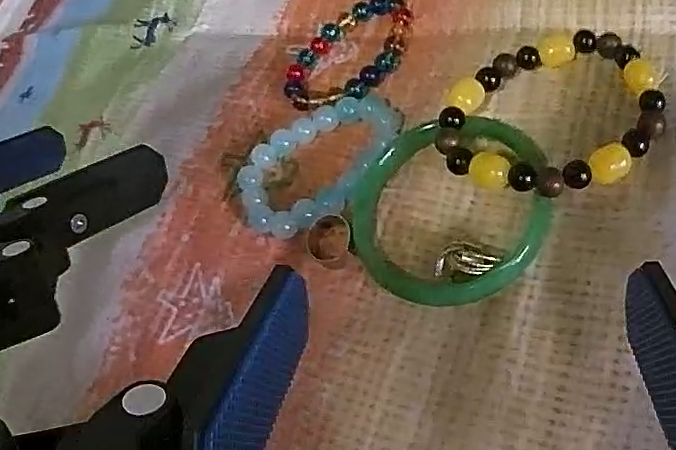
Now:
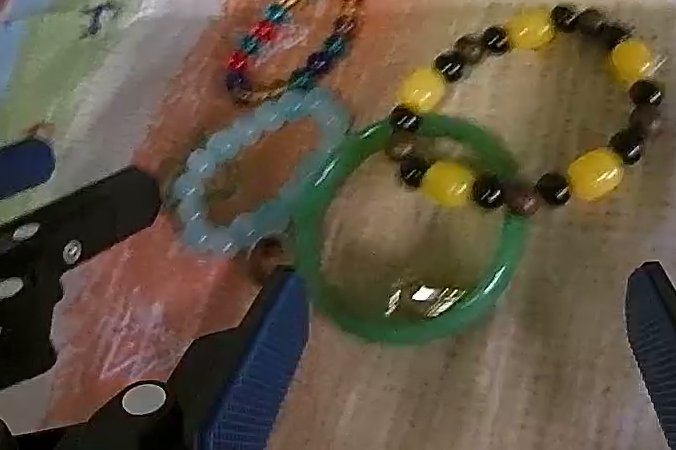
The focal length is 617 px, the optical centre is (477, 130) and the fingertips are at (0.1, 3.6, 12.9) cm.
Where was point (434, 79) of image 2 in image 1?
[475, 88]
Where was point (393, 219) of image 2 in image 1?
[440, 200]
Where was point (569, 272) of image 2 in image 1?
[587, 244]
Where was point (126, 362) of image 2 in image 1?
[183, 330]
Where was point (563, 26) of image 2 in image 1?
[583, 48]
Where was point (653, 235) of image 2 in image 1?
[656, 213]
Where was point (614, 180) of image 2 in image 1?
[625, 169]
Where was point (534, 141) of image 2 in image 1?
[559, 138]
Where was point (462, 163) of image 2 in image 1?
[499, 155]
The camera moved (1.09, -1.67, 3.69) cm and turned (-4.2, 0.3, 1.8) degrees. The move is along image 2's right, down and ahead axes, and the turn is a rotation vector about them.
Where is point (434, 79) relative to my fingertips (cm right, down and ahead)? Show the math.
In image 1: (475, 88)
Lens distortion: small
Corrected for the turn = (475, 88) rotated by (4.2, -0.3, -1.8) degrees = (470, 42)
Parallax in y = 42 - 79 = -37 px
Pixels from centre = 42 - 130 = -88 px
Depth = (focal length × move down - pixels from centre × move ahead) / parallax = (617 × (-1.67) - (-88) × 3.69) / (-37) = (-1030.39 - (-324.72)) / (-37) = -705.67 / (-37) = 19.1 cm
Right of the camera = (x - centre x) × depth / focal length = (434 - 477) × 19.1 / 617 = -1.3 cm
Down from the camera = (y - centre y) × depth / focal length = (79 - 130) × 19.1 / 617 = -1.6 cm
Offset = (right, down, depth) - fingertips = (-1.3, -1.6, 19.1) - (0.1, 3.6, 12.9) = (-1.4, -5.2, 6.2) cm
If I closed now, would that point be between the fingertips? no
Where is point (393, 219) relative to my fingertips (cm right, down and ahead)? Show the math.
In image 1: (440, 200)
Lens distortion: small
Corrected for the turn = (440, 200) rotated by (4.2, -0.3, -1.8) degrees = (438, 156)
Parallax in y = 156 - 219 = -63 px
Pixels from centre = 156 - 130 = 26 px
Depth = (focal length × move down - pixels from centre × move ahead) / parallax = (617 × (-1.67) - 26 × 3.69) / (-63) = (-1030.39 - 95.94) / (-63) = -1126.33 / (-63) = 17.9 cm
Right of the camera = (x - centre x) × depth / focal length = (393 - 477) × 17.9 / 617 = -2.4 cm
Down from the camera = (y - centre y) × depth / focal length = (219 - 130) × 17.9 / 617 = 2.6 cm
Offset = (right, down, depth) - fingertips = (-2.4, 2.6, 17.9) - (0.1, 3.6, 12.9) = (-2.5, -1.0, 5.0) cm
If I closed now, would that point be between the fingertips? no
